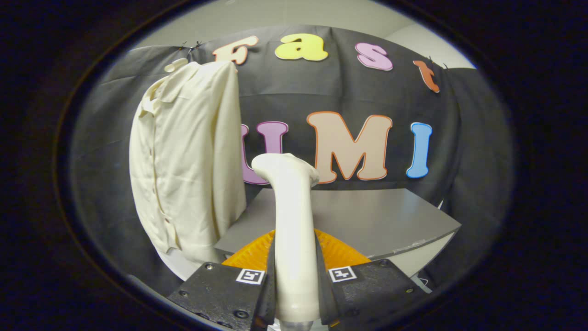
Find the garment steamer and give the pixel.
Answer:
(294, 230)

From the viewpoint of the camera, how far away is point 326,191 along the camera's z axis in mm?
468

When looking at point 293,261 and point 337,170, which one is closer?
point 293,261

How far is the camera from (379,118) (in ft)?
1.685

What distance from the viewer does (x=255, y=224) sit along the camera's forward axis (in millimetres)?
285

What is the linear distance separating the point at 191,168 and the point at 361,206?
0.386 metres

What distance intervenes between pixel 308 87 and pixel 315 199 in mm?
473

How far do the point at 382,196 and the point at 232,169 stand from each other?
41.3 cm

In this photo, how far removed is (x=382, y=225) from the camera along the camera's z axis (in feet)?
0.832

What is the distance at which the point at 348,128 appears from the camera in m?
0.535

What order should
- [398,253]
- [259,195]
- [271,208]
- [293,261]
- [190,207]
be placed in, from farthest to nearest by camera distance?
[259,195] → [271,208] → [190,207] → [398,253] → [293,261]

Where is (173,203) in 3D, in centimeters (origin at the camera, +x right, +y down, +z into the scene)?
(-25.4, 7.5, 22.3)

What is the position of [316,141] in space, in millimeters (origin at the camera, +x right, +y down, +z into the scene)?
(69, -131, 556)

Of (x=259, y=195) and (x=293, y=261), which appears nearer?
(x=293, y=261)

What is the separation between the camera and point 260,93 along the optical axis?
51.2 cm

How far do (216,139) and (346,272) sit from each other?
27.1cm

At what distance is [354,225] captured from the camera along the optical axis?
0.877ft

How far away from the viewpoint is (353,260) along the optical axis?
0.264 feet
